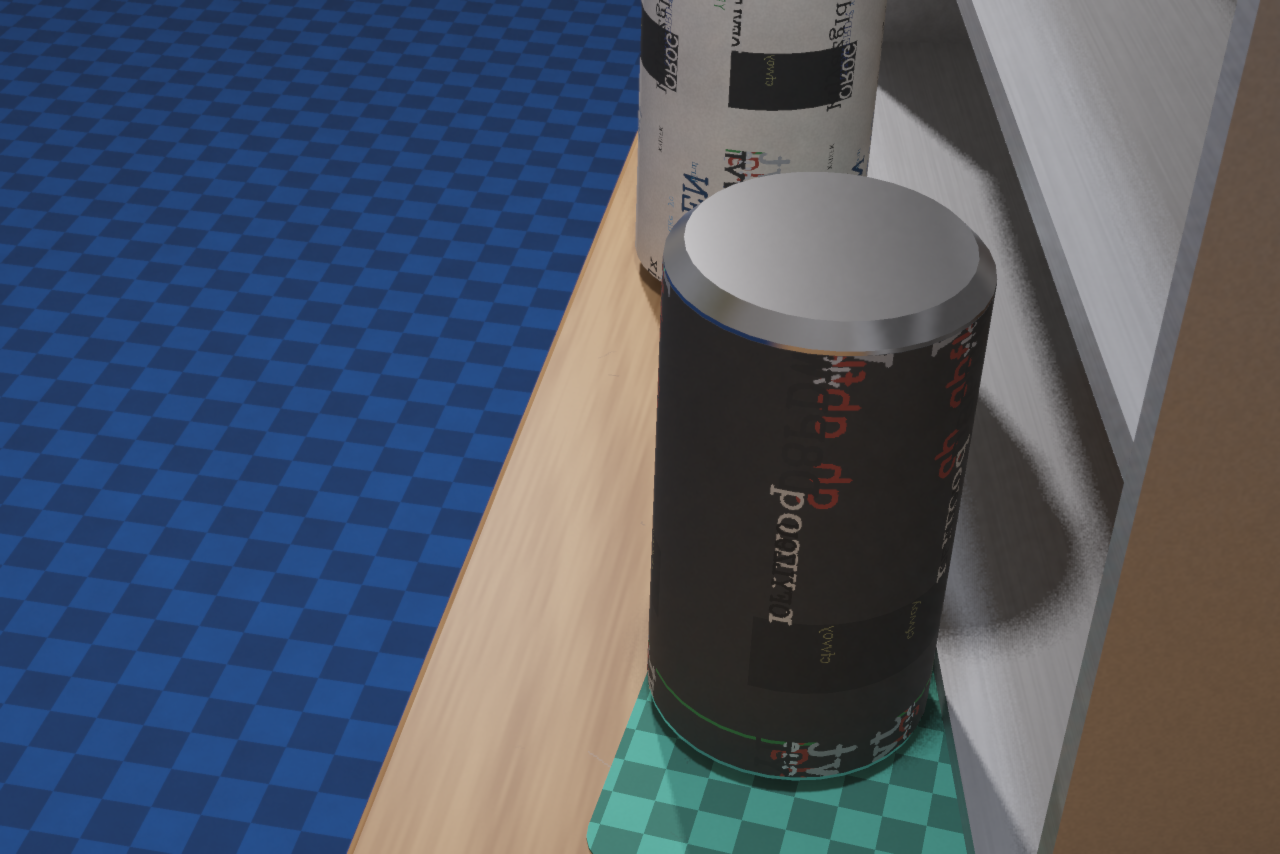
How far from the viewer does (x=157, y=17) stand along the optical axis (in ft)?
8.99

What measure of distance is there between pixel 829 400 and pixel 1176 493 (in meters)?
0.09

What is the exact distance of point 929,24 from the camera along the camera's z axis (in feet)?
2.31

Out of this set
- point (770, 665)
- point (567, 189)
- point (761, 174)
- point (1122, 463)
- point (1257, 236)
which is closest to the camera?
point (1257, 236)

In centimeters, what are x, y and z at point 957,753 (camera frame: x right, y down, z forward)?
(7.1, 7.3, 39.8)

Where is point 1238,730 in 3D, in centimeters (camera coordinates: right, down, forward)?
(9.7, 4.9, 28.9)

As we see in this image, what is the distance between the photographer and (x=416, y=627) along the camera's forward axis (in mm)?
1648

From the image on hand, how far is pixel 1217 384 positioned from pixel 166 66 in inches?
99.57

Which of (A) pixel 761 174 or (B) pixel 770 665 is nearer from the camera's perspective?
(B) pixel 770 665

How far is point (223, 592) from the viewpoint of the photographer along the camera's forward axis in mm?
1681

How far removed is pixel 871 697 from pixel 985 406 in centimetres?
14.7

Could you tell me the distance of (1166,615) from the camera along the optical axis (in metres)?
0.27

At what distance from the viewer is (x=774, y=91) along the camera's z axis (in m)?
0.51

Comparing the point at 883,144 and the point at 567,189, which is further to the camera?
the point at 567,189

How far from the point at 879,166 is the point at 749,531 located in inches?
11.62

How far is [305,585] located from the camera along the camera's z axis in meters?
1.69

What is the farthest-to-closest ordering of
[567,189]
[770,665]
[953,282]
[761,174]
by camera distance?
1. [567,189]
2. [761,174]
3. [770,665]
4. [953,282]

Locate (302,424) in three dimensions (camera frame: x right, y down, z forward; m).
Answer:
(-0.360, -0.003, 1.899)

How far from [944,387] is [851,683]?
0.242ft

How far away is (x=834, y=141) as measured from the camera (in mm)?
523

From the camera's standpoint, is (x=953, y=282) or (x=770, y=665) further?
(x=770, y=665)

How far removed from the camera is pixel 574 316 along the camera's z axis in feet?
1.82

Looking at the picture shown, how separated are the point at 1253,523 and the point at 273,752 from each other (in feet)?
4.41
